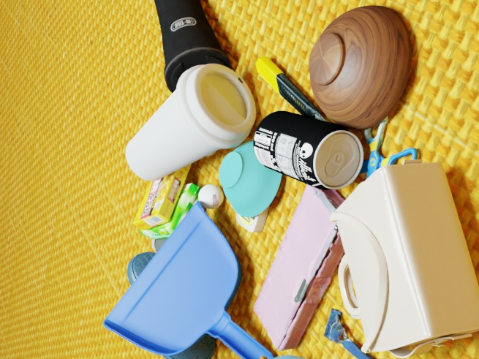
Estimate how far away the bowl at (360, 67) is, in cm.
78.5
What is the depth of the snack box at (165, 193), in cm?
114.2
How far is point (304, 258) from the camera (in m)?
0.872
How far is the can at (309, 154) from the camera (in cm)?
83.8
